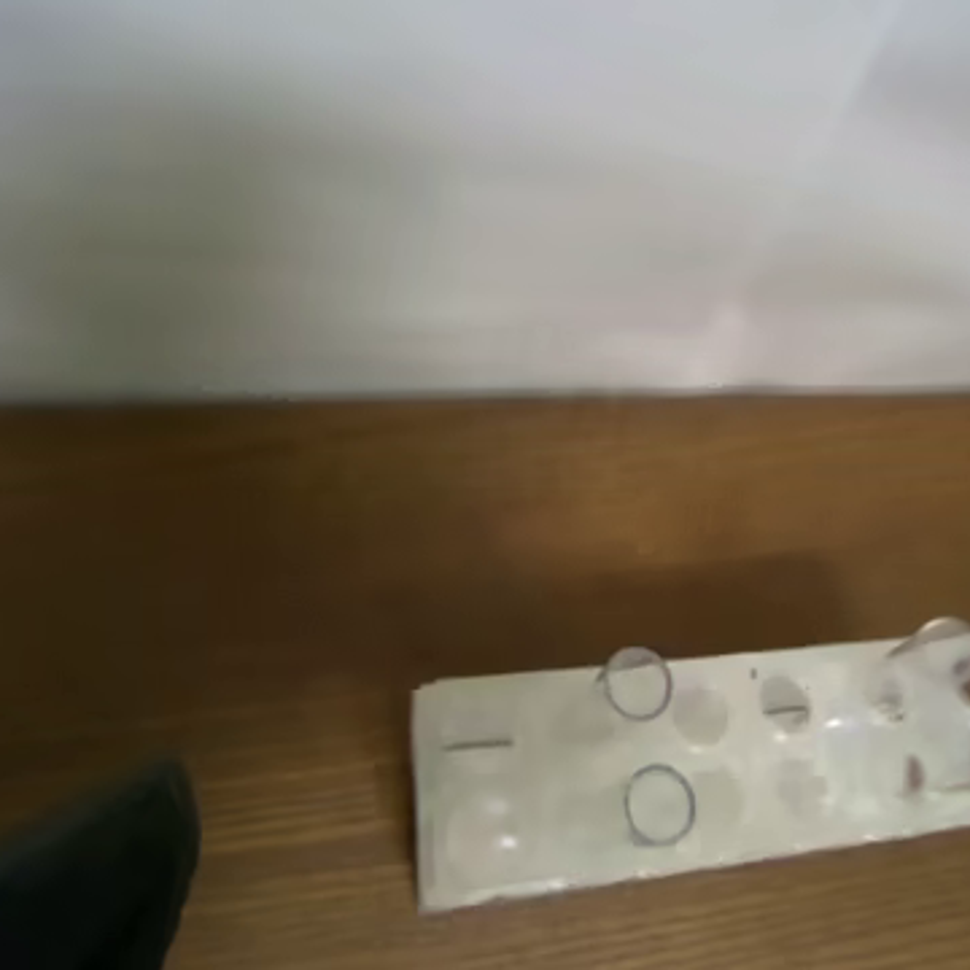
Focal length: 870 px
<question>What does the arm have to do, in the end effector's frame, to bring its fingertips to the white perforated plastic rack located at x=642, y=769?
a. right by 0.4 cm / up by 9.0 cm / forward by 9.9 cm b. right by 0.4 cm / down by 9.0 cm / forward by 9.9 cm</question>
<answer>b</answer>
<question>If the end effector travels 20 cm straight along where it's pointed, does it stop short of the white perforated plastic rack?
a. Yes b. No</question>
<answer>b</answer>
